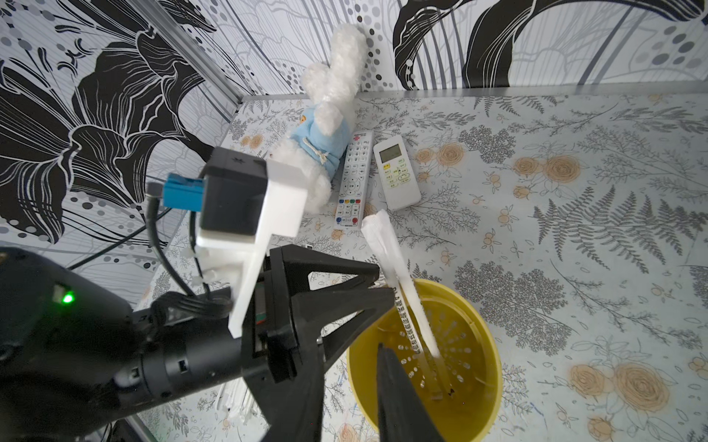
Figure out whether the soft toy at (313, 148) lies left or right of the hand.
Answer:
left
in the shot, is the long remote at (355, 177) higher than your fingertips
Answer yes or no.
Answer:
yes
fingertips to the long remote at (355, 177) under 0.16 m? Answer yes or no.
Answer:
no
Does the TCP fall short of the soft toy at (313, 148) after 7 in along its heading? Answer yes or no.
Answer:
yes
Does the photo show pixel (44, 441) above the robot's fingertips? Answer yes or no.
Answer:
no
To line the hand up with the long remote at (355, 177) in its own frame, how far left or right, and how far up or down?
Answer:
right by 0.005 m; down by 0.043 m
